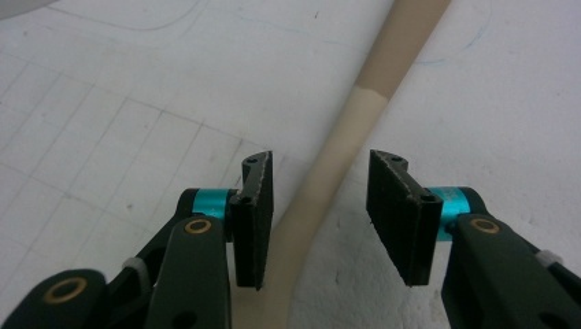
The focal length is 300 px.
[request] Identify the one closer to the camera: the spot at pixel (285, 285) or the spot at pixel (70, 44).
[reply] spot at pixel (285, 285)
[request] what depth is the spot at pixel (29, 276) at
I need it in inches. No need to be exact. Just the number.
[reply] 4
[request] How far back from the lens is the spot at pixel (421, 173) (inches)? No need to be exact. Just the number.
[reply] 5
